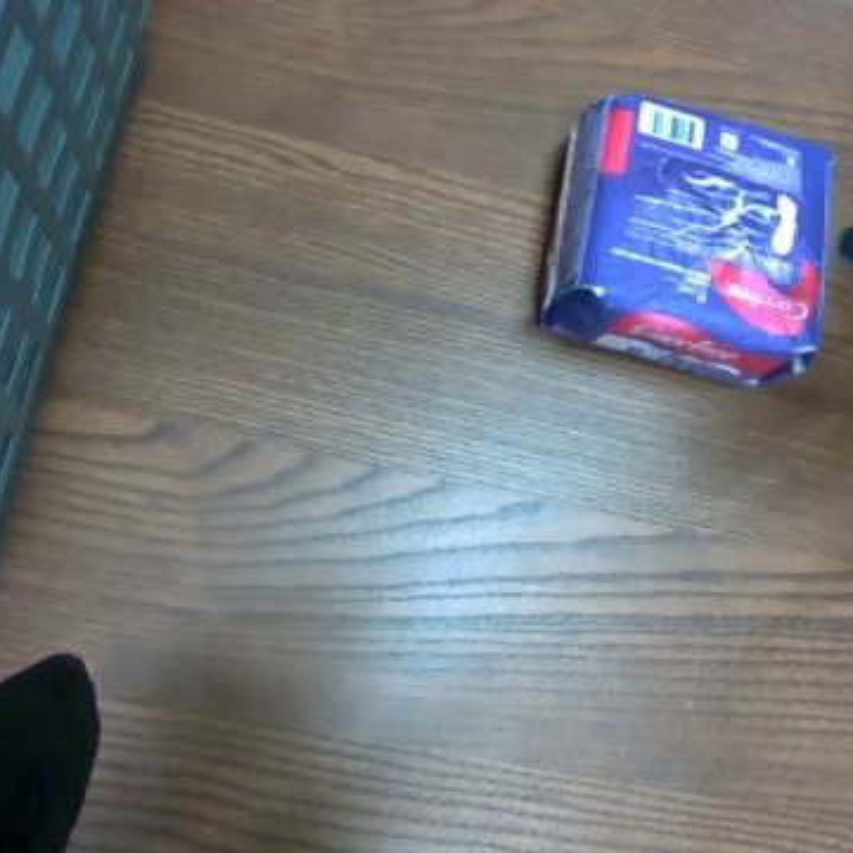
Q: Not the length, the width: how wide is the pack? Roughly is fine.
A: 132 mm
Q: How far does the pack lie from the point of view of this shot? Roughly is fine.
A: 359 mm
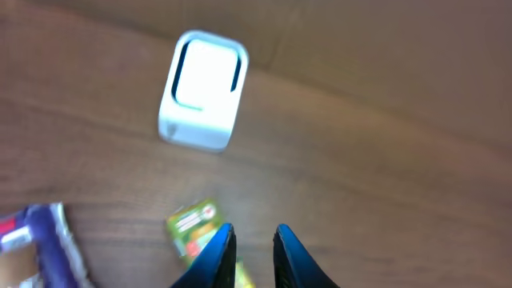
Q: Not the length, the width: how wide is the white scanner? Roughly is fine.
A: 88 mm
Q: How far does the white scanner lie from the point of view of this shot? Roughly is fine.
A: 311 mm
